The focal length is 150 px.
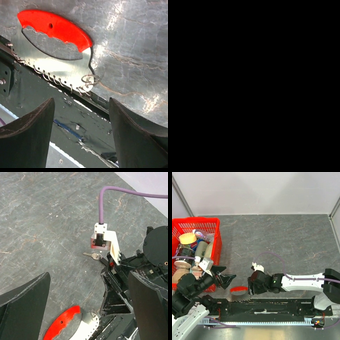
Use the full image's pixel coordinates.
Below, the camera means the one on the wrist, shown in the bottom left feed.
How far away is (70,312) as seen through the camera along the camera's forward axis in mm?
382

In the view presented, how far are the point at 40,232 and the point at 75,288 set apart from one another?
213mm

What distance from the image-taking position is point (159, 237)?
0.197m

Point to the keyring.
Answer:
(94, 256)

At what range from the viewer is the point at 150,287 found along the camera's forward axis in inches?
3.85

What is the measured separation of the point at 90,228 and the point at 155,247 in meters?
0.381

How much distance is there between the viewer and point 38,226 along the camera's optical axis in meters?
0.505

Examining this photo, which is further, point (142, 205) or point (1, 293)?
point (142, 205)

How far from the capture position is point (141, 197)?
2.558 feet

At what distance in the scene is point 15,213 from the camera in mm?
508

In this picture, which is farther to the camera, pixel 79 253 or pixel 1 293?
pixel 79 253

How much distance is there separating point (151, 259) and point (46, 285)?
14.2 cm

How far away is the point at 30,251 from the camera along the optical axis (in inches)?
17.64

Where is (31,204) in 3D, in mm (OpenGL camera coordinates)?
(-185, 183, -547)

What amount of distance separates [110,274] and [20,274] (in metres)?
0.257

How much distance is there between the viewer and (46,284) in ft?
0.457

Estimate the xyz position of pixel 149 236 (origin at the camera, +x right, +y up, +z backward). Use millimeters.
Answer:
(91, 27, -204)

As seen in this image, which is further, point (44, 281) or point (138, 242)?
point (138, 242)
